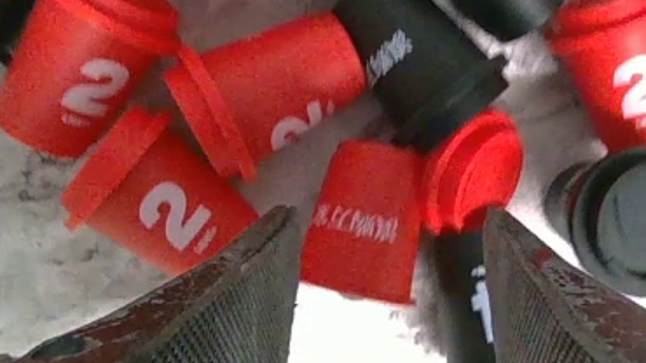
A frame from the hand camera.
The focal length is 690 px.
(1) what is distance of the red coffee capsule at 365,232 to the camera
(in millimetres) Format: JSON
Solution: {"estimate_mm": 161}
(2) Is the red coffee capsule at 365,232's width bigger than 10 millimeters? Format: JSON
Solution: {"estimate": true}
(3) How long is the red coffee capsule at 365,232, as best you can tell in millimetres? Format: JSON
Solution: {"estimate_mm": 36}
